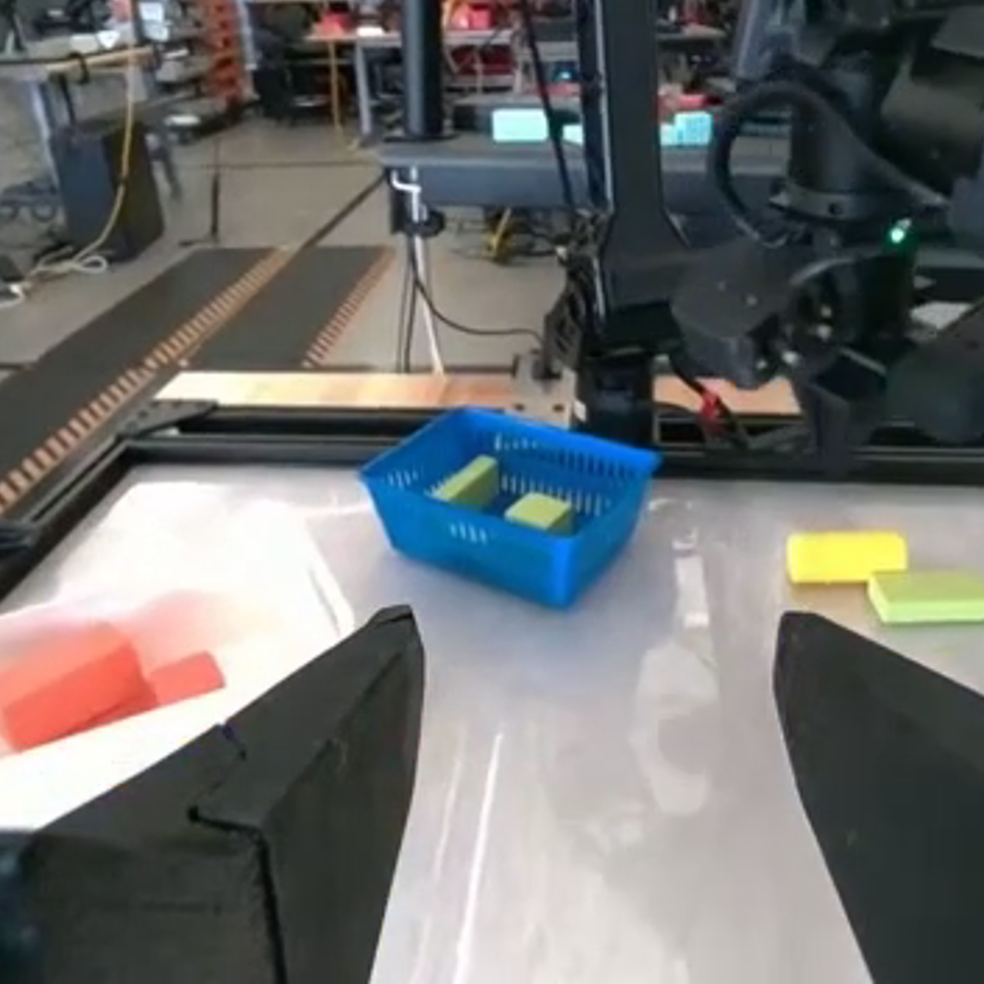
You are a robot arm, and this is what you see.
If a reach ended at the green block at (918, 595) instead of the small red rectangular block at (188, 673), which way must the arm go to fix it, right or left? Left.
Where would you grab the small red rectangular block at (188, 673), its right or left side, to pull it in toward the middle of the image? Right.
